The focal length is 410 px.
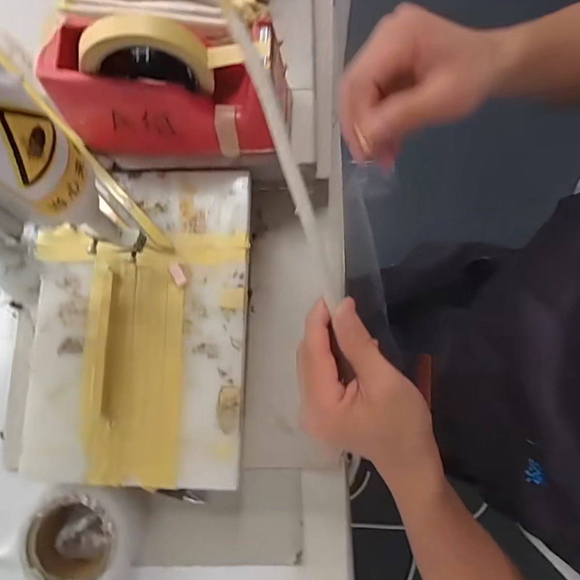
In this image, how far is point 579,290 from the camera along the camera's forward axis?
11.56 inches

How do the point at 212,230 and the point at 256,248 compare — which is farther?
the point at 256,248

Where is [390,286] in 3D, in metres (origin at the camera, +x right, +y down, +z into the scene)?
(0.135, -0.004, 0.560)

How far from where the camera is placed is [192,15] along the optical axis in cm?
40.9

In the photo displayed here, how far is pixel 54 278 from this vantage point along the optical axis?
0.393 m

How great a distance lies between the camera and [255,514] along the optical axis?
394 mm

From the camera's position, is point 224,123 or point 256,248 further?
point 256,248

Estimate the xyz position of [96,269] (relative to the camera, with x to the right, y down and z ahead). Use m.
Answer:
(-0.187, -0.019, 0.394)

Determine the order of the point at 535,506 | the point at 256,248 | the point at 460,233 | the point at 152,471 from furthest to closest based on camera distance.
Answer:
the point at 460,233
the point at 256,248
the point at 152,471
the point at 535,506

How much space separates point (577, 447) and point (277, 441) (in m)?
0.256

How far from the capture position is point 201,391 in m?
0.367

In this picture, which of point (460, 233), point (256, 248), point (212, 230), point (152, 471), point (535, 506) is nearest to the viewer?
point (535, 506)

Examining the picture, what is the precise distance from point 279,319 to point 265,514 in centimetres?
19.8

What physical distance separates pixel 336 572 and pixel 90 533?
24.1cm

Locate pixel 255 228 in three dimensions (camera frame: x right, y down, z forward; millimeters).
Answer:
(-39, -67, 463)

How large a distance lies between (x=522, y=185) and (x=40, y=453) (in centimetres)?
94.0

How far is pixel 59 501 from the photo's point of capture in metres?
0.361

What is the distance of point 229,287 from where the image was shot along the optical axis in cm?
38.7

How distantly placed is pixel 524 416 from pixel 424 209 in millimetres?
670

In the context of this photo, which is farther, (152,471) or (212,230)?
(212,230)

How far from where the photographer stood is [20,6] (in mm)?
582

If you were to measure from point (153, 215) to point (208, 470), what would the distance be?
0.244 meters

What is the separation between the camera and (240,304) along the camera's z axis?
384 millimetres
